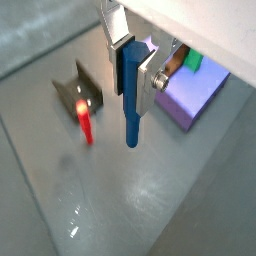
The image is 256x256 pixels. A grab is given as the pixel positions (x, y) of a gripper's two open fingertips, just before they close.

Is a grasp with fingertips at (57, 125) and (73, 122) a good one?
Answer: No

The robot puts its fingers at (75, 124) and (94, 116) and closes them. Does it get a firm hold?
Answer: Yes

